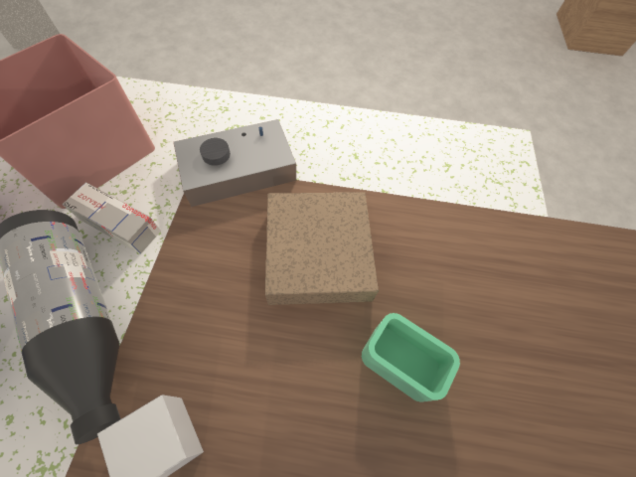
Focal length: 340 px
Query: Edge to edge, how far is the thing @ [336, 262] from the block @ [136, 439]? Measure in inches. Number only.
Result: 4
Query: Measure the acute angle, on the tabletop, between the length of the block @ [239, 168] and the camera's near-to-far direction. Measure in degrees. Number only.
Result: 67
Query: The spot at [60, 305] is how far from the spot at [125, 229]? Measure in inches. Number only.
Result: 4
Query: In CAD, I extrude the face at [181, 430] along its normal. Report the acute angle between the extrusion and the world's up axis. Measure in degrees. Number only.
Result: 90
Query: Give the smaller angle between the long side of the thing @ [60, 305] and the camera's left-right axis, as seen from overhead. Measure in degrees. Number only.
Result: 57
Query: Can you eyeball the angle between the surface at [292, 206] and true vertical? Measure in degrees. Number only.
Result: 90
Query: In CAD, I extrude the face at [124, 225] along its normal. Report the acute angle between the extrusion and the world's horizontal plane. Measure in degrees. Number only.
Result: 90
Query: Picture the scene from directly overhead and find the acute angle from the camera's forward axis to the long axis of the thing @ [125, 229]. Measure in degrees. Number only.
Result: 66
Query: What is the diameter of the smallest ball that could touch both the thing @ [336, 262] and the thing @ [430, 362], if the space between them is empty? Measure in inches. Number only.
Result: 1
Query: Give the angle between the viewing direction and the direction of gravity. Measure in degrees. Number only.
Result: 28
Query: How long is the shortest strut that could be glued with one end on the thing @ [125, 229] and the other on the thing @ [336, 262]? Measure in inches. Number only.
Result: 5
